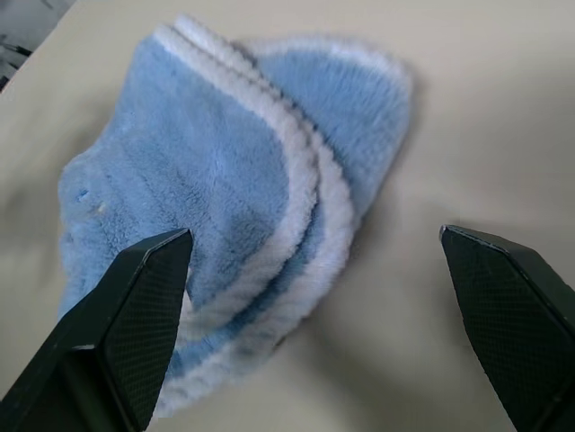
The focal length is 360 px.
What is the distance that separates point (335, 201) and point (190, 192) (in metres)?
0.06

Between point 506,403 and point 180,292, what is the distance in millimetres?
76

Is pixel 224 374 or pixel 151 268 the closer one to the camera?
pixel 151 268

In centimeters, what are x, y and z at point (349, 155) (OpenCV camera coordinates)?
(2.1, -1.9, 10.9)

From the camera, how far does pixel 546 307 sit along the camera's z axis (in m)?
0.06

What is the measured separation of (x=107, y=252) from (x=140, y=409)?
0.09m

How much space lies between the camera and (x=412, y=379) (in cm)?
8.9

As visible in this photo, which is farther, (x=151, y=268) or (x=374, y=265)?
(x=374, y=265)

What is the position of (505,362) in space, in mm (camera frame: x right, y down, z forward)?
(45, 30, 71)

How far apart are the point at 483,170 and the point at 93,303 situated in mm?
100

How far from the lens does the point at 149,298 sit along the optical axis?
2.82 inches

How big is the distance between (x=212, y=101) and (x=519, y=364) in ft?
0.42

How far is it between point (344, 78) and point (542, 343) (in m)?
0.09

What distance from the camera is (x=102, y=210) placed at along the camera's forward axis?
0.16m

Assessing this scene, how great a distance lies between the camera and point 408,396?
0.288 ft

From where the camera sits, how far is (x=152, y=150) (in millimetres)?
156

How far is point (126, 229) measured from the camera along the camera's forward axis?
145 mm

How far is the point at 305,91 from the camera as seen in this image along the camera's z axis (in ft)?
0.41

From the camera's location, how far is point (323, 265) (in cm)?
10.2

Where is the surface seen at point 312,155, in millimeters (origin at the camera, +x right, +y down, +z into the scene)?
(9, -19, 109)
